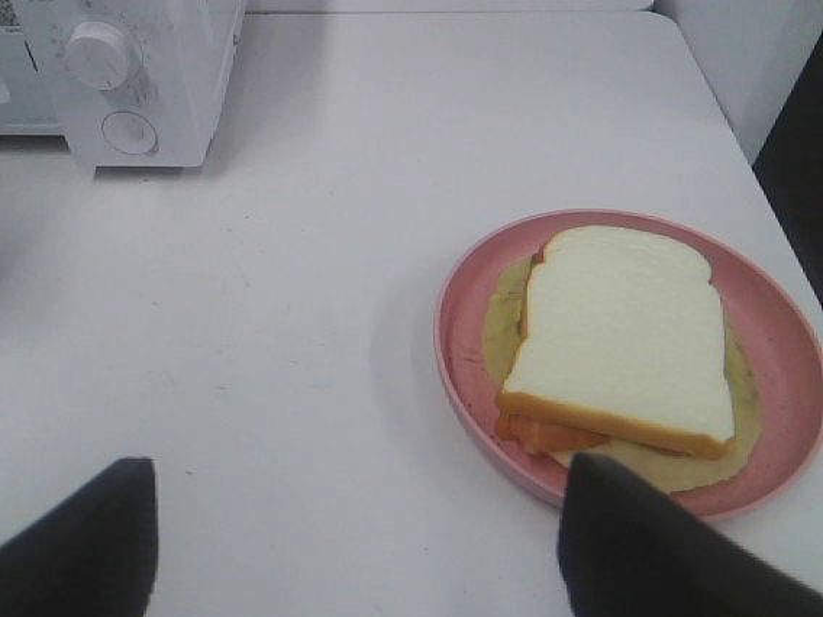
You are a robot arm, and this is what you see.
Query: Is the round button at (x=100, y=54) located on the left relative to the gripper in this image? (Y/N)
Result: Y.
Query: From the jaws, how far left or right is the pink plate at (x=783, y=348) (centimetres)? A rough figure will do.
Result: 24 cm right.
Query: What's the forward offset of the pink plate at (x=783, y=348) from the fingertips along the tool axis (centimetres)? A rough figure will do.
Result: 27 cm.
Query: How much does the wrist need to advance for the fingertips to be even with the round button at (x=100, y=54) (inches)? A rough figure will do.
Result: 14 in.
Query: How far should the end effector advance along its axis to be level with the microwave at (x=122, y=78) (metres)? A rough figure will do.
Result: 0.37 m.
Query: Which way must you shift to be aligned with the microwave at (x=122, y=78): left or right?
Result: Left.
